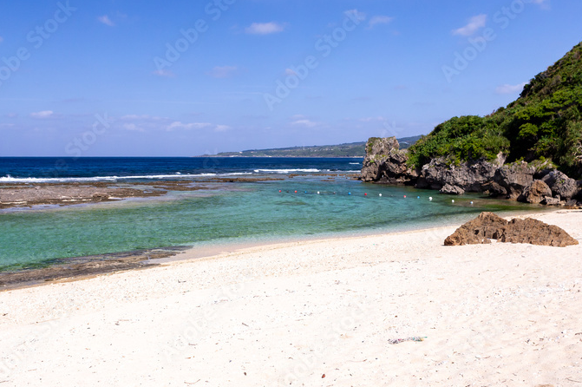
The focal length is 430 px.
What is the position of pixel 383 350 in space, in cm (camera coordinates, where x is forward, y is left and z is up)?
(594, -125, -216)

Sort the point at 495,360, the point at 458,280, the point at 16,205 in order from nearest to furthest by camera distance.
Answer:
the point at 495,360
the point at 458,280
the point at 16,205

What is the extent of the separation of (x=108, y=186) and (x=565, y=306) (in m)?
50.9

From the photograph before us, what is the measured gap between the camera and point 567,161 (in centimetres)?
3200

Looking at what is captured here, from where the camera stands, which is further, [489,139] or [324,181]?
[324,181]

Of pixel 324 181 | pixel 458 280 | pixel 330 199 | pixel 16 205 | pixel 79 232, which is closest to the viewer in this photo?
pixel 458 280

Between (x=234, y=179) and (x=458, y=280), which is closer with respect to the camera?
(x=458, y=280)

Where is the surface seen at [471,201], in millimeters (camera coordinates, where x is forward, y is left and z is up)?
(34866, -14033, -662)

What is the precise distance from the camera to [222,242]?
730 inches

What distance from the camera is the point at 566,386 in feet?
14.6

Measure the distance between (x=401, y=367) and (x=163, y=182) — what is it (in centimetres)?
5651

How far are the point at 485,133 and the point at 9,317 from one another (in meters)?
45.6

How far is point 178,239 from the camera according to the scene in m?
19.0

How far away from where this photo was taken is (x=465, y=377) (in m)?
4.96

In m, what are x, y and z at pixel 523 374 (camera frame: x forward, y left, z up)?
(4.86, -2.50, -1.97)

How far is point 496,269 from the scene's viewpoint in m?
10.5

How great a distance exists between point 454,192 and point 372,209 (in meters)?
16.0

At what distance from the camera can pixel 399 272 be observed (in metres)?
10.8

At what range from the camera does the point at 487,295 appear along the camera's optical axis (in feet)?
27.1

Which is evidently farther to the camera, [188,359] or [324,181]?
[324,181]

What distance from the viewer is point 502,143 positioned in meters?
40.3

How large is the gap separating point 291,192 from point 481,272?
3576 cm

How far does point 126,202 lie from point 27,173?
5473cm
